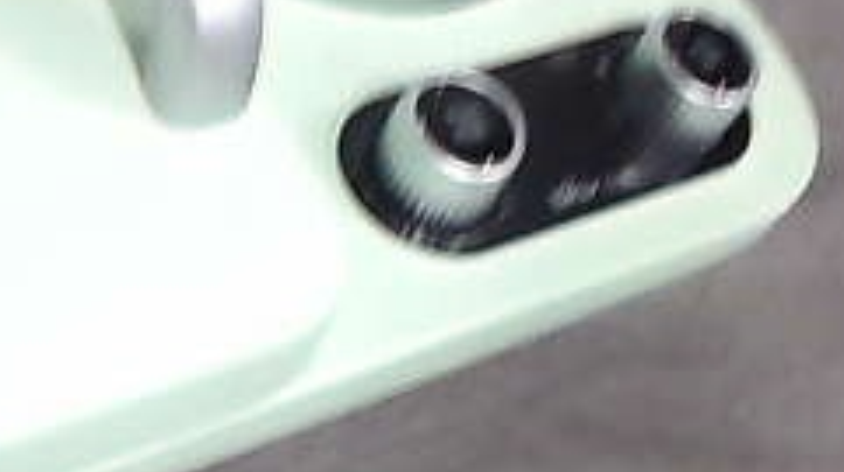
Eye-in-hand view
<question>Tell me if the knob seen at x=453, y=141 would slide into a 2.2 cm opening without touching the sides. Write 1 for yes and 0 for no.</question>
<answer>0</answer>
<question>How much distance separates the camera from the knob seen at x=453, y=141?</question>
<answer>Close to 38.6 cm.</answer>
